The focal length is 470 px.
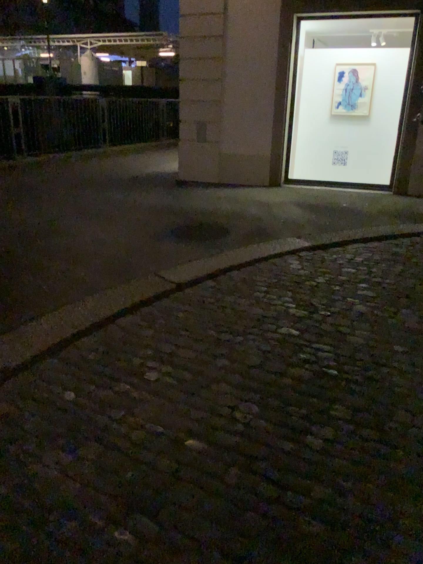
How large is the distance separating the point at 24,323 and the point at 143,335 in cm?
73

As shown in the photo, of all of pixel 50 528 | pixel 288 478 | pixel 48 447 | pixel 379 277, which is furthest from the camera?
pixel 379 277

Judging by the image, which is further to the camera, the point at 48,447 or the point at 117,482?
the point at 48,447

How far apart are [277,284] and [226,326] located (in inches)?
29.9

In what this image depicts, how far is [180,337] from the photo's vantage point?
9.06ft

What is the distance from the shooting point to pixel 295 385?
7.48ft

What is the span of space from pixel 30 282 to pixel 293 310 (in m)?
1.88

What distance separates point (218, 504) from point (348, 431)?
0.66 m

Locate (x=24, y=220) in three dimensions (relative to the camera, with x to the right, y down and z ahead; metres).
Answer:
(-1.90, -0.56, 4.74)

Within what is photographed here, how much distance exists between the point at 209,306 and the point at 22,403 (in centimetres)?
136

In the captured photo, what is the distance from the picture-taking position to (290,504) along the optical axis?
1.59m

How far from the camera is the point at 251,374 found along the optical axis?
2377mm

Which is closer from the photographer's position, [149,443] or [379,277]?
[149,443]

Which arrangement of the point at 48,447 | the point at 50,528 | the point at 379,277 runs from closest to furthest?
the point at 50,528
the point at 48,447
the point at 379,277

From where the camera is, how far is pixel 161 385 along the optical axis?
2.31 meters

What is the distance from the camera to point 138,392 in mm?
2260

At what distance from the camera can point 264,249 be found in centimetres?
420

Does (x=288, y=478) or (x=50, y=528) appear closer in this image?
(x=50, y=528)

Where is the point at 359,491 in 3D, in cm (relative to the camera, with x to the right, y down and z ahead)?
(52, 76, 163)

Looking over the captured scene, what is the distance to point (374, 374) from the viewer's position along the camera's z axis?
2334 millimetres

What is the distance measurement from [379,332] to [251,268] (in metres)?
1.30

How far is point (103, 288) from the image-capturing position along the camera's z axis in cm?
334

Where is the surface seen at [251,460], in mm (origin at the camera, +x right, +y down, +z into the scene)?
(157, 714, 1801)
